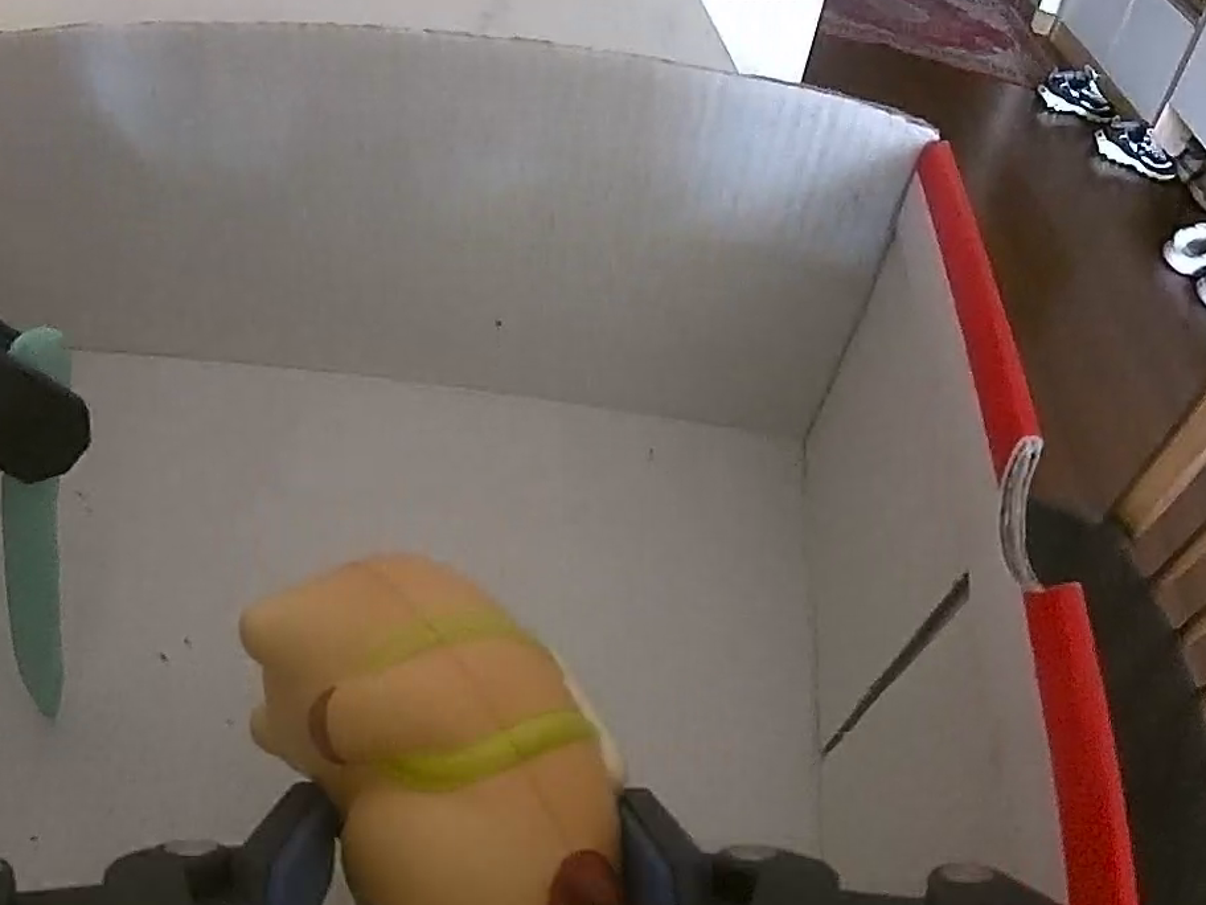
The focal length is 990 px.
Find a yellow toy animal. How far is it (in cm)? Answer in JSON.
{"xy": [471, 774], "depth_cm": 12.7}
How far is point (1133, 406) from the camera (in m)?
1.420
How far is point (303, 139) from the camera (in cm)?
21.7
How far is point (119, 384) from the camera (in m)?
0.276
